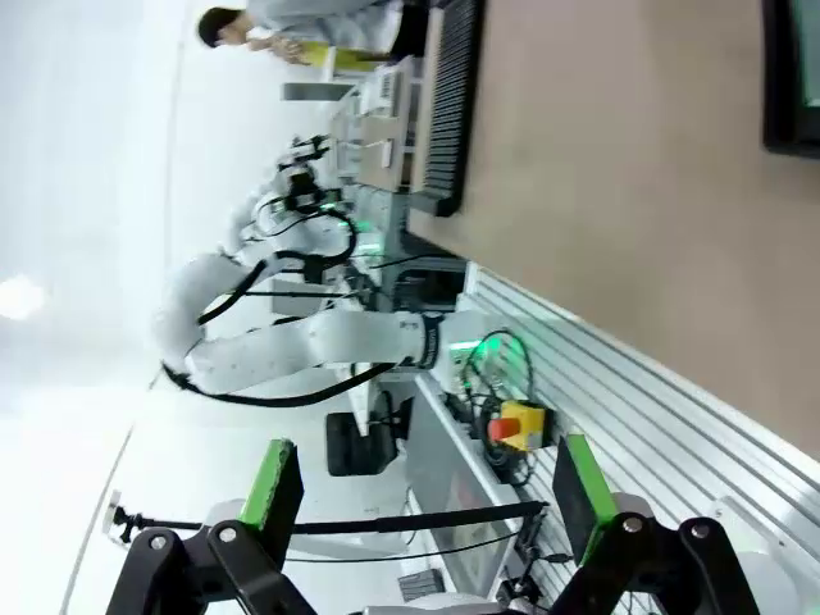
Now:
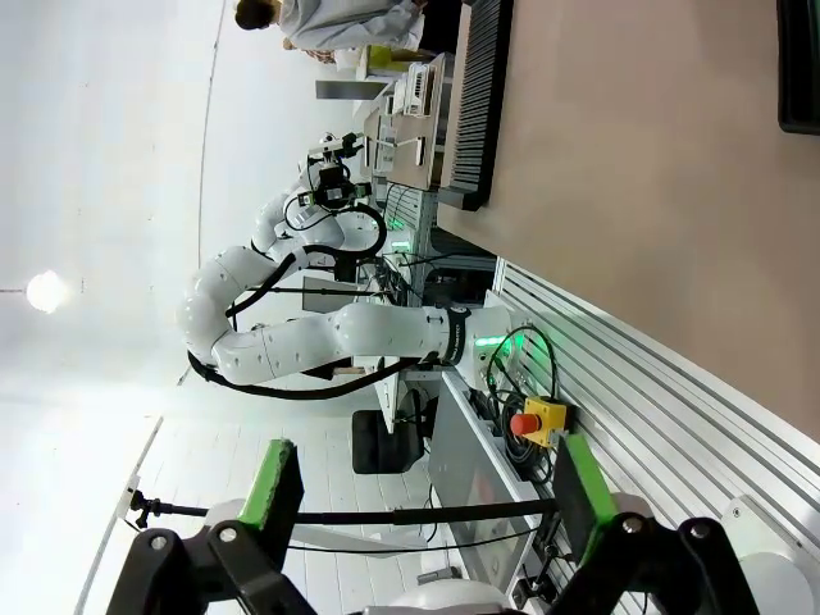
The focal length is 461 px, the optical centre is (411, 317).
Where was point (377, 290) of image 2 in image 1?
[346, 291]
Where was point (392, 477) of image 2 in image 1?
[367, 478]
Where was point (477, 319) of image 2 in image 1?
[451, 324]
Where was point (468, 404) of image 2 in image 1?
[444, 407]
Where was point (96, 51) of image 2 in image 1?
[63, 55]
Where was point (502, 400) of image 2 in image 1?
[479, 404]
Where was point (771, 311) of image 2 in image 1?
[751, 325]
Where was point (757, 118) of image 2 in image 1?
[739, 134]
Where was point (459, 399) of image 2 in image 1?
[434, 402]
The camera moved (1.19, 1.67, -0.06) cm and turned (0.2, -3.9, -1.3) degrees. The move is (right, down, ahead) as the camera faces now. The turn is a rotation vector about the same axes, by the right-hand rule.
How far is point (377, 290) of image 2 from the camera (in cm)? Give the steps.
Same point in image 1: (346, 291)
Lens distortion: small
Corrected for the turn = (346, 291) rotated by (-0.2, 3.9, 1.3) degrees = (378, 292)
Parallax in y = 292 - 290 = 2 px, too small to triangulate
Depth by eye ~ 271.7 cm
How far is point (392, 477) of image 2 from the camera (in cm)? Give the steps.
Same point in image 1: (367, 478)
Lens distortion: small
Corrected for the turn = (367, 478) rotated by (-0.2, 3.9, 1.3) degrees = (395, 478)
Parallax in x = 395 - 392 = 3 px, too small to triangulate
Depth by eye ~ 350.4 cm
